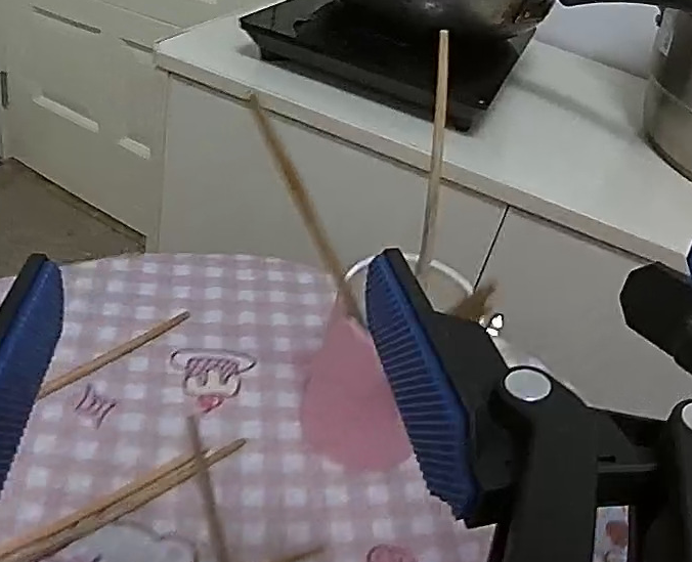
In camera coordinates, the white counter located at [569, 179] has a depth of 57.2 cm.
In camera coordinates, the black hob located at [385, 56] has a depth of 61.9 cm.
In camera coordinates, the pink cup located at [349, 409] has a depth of 34.6 cm.
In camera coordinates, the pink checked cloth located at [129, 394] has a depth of 38.0 cm.
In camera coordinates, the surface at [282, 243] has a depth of 68.1 cm.
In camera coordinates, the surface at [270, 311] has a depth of 46.4 cm.
